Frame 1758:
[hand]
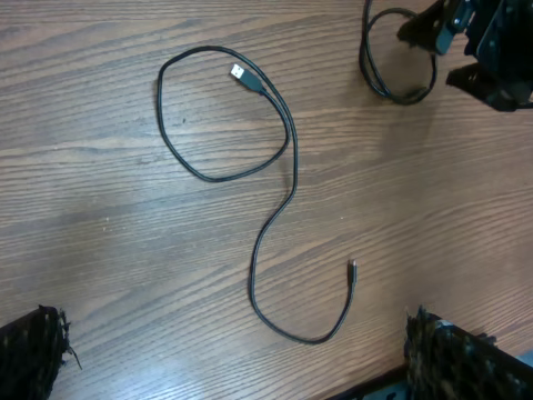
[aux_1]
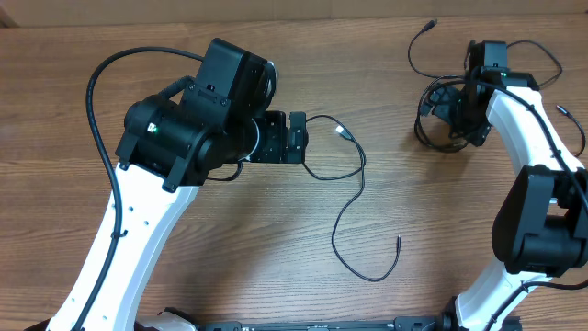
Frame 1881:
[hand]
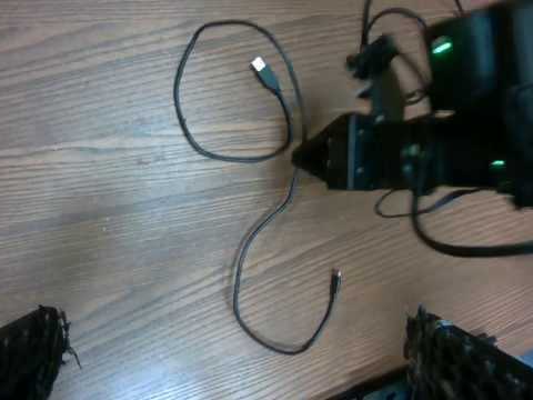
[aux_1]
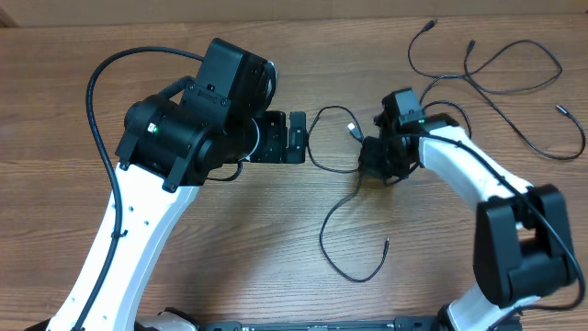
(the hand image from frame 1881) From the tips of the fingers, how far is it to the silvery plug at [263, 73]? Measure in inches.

Looks like 15.2 inches.

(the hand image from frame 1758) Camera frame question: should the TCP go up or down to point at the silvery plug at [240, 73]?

In the picture, up.

